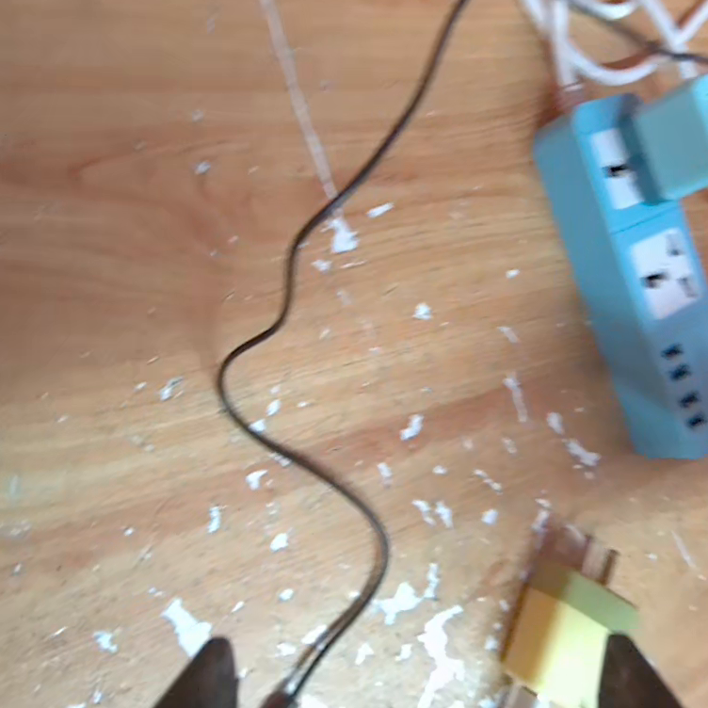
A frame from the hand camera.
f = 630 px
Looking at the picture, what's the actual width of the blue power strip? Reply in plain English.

Best guess: 5.5 centimetres.

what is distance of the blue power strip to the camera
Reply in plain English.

Its depth is about 28.2 centimetres.

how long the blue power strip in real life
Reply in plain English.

Maybe 15.7 centimetres.

